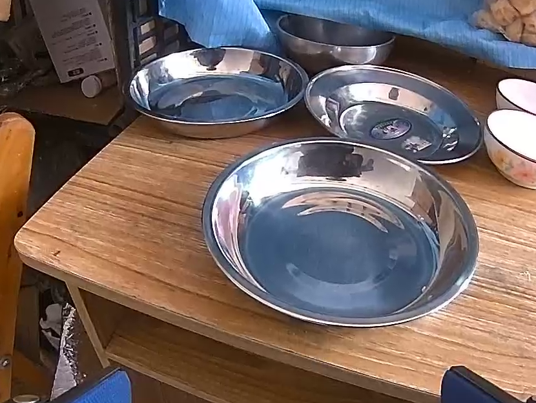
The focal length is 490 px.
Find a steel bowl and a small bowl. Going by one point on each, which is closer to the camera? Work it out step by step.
Steel bowl: pixel (329, 230), depth ≈ 29.8 cm
Small bowl: pixel (515, 130), depth ≈ 37.4 cm
Comparison: 29.8 < 37.4
Answer: steel bowl
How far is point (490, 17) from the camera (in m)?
0.422
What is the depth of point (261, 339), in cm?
24.3
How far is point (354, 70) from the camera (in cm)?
41.9
